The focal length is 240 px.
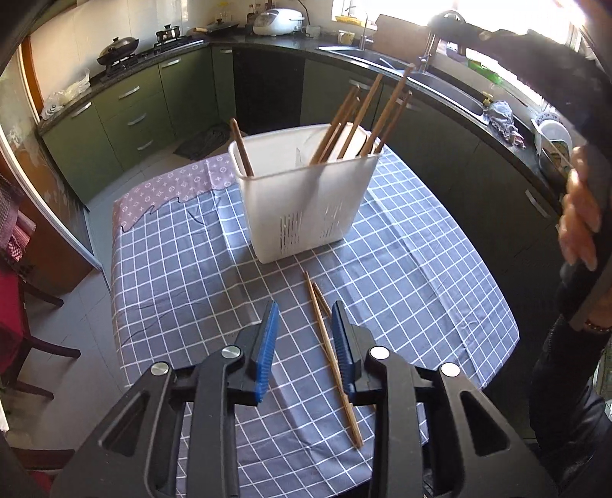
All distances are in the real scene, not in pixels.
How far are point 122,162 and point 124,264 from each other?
1514 millimetres

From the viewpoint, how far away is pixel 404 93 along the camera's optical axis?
0.645 m

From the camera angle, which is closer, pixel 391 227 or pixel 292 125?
pixel 391 227

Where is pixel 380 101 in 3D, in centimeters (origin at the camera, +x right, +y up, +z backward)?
(29.4, 57.5, -73.9)

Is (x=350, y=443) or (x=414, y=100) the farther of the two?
(x=414, y=100)

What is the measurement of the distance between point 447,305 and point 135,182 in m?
1.887

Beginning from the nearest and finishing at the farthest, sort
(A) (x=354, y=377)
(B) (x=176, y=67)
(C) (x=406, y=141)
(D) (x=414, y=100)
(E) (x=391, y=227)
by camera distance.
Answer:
1. (A) (x=354, y=377)
2. (E) (x=391, y=227)
3. (D) (x=414, y=100)
4. (C) (x=406, y=141)
5. (B) (x=176, y=67)

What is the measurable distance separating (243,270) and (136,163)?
1.680 metres

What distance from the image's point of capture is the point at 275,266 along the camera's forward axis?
315 mm

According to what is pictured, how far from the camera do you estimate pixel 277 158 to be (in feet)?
0.775

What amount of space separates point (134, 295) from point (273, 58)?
48.04 inches

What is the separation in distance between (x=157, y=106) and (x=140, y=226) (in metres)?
1.439

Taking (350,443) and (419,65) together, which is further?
(419,65)

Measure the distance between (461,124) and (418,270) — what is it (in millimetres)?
620

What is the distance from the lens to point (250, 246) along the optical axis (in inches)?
12.94

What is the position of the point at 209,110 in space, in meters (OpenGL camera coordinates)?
(-0.749, 1.112, -1.525)

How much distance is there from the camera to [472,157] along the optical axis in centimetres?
61.7

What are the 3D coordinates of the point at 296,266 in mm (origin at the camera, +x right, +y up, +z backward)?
(-10, -21, -317)

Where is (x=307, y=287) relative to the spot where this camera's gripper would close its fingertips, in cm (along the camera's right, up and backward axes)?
(0.5, -1.3, -17.2)

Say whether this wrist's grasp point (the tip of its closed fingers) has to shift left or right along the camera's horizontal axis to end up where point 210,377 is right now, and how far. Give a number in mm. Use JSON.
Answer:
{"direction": "left", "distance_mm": 30}

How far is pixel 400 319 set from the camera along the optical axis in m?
0.287

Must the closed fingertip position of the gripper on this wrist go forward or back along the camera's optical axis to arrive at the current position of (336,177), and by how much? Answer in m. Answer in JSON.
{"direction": "forward", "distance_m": 0.083}

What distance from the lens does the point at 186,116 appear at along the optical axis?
1401 millimetres

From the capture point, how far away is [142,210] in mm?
350

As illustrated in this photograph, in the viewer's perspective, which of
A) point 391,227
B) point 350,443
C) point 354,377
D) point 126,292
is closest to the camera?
point 354,377

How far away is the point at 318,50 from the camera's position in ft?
2.536

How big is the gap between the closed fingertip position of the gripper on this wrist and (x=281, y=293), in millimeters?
169
